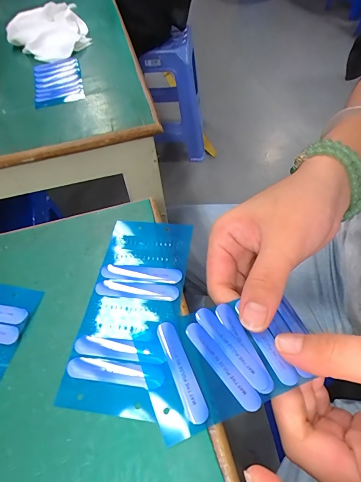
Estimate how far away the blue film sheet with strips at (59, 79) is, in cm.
37.0
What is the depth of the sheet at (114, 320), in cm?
18.4
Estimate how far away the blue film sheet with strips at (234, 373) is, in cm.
16.4
